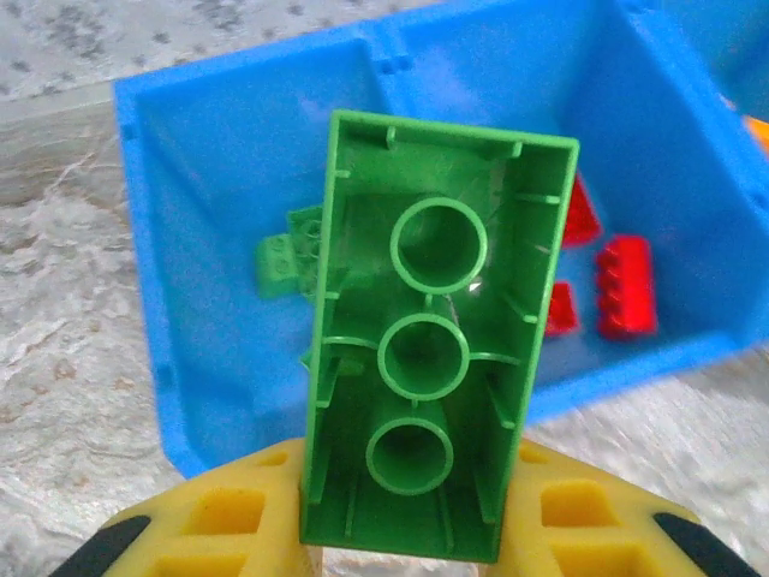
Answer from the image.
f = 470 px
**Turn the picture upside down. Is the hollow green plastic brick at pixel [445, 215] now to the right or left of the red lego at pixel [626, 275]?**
right

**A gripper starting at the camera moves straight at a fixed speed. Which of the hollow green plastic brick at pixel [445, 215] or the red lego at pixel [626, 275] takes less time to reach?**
the hollow green plastic brick

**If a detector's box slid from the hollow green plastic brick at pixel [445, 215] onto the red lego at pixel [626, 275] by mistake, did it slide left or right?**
right

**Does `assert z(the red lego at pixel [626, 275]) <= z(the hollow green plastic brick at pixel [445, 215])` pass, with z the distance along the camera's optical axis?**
no

